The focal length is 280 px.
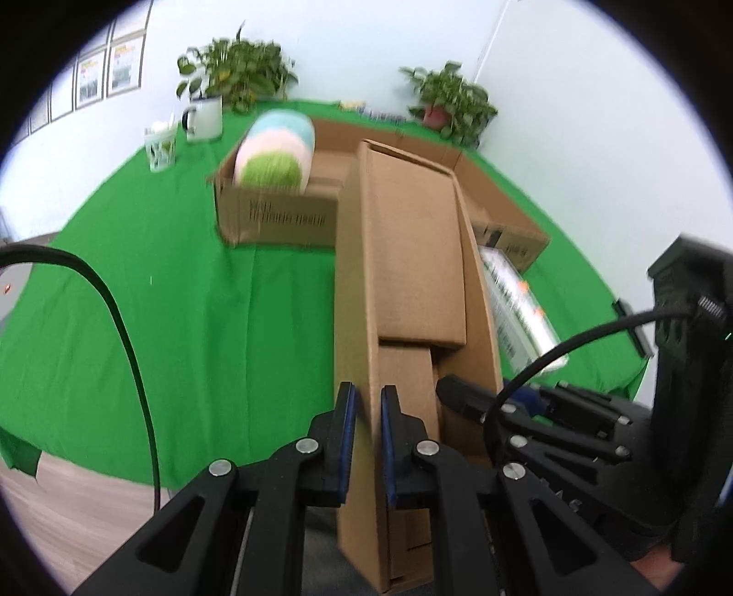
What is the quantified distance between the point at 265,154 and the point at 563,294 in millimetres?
507

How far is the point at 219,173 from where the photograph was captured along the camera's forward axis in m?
0.231

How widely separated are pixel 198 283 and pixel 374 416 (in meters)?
0.221

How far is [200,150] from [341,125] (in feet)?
0.985

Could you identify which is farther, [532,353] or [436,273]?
[532,353]

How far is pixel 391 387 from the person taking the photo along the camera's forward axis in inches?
4.47

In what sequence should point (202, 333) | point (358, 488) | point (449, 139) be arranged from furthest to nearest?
point (449, 139) > point (202, 333) > point (358, 488)

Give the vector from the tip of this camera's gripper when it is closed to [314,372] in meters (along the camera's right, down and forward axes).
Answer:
(-0.043, 0.008, 0.084)

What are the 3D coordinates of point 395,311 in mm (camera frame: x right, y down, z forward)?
(14, -3, 149)

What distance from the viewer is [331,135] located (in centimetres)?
48.8

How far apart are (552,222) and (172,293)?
0.970 meters

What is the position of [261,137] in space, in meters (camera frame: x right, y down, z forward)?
(-0.118, -0.198, 0.246)

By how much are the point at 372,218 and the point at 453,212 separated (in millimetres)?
62

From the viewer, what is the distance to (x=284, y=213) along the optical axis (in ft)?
0.842

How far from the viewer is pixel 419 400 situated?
151mm

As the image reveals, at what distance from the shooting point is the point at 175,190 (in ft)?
1.057

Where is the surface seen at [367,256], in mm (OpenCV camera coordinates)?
(-1, -29, 131)

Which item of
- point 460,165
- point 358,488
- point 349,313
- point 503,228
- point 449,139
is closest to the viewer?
point 358,488

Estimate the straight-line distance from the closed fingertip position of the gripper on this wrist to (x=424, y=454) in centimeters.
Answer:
5.9

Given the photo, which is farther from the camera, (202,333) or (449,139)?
(449,139)

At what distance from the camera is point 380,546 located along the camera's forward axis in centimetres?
8.8

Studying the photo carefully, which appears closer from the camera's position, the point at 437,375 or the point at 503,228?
the point at 437,375

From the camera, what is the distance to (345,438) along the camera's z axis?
0.276 ft

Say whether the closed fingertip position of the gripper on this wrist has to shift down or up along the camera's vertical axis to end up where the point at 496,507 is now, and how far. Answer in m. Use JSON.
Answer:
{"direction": "down", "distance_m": 0.017}

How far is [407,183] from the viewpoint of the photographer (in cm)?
16.7

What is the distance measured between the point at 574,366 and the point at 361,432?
348mm

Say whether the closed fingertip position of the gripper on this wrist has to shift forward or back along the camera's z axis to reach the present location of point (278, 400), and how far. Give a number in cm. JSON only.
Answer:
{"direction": "forward", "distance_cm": 6.2}
